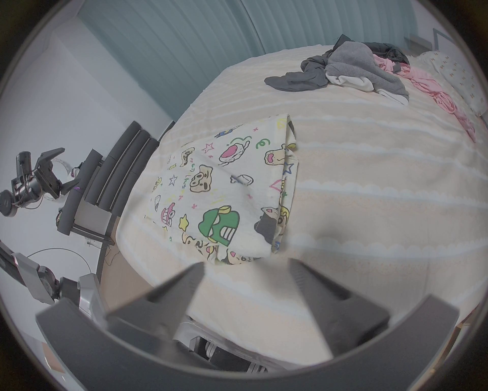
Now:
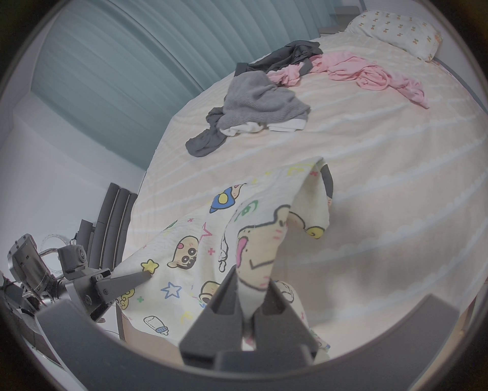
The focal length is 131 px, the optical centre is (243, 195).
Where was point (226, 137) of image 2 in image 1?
[328, 83]
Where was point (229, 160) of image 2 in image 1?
[339, 100]
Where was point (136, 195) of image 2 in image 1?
[156, 139]
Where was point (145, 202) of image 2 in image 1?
[188, 128]
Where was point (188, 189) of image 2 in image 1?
[279, 112]
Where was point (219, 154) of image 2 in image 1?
[323, 93]
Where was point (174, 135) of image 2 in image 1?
[236, 77]
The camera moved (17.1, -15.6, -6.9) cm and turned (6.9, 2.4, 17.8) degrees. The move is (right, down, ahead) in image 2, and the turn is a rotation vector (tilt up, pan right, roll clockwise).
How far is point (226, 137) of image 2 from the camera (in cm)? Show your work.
Same point in image 1: (328, 83)
Lens distortion: too large to triangulate
Depth by eye ≈ 36.4 cm
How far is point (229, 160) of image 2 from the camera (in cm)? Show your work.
Same point in image 1: (339, 100)
Lens distortion: too large to triangulate
Depth by eye ≈ 31.9 cm
